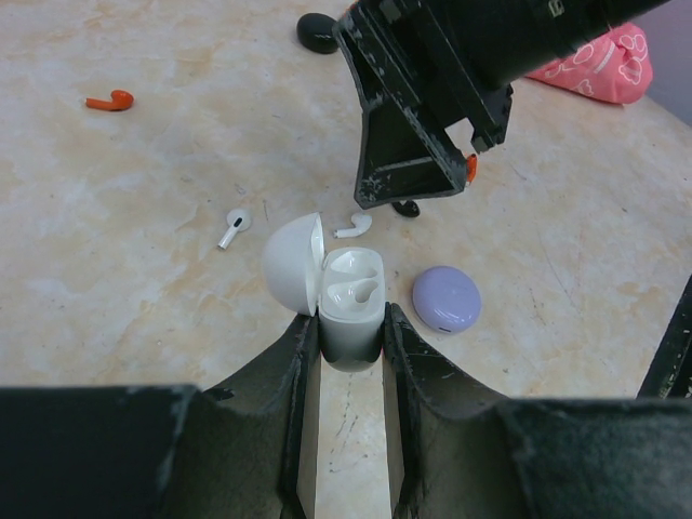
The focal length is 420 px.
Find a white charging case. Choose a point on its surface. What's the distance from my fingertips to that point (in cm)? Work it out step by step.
Where the fingertips would meet: at (354, 314), depth ~ 14.9 cm
White charging case: at (342, 283), depth ~ 13.0 cm
Ahead = object depth - fingertip depth = 13.0 - 14.9 = -1.9 cm
Right of the fingertips ~ -0.4 cm
Down from the fingertips ~ -1.2 cm
Total distance = sqrt(ahead**2 + right**2 + down**2) = sqrt((-1.9)**2 + (-0.4)**2 + (-1.2)**2) = 2.3 cm
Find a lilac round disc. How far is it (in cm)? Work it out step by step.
Location: (446, 294)
Edges: (413, 300), (480, 300)
Size in the image = 480 - 413 = 67 px
Actual size ~ 4.8 cm
Depth = focal length * actual size / size in the image = 420 * 4.8 / 67 = 30.1 cm
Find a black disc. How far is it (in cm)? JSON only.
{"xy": [314, 27], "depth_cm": 42.4}
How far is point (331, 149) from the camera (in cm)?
36.3
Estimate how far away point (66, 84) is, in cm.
32.0
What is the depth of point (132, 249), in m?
0.265
